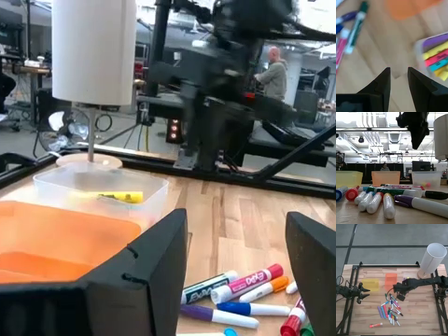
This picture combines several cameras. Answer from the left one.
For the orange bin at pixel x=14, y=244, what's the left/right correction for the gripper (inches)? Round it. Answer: left by 11
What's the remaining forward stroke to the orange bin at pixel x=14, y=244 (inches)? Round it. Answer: 9
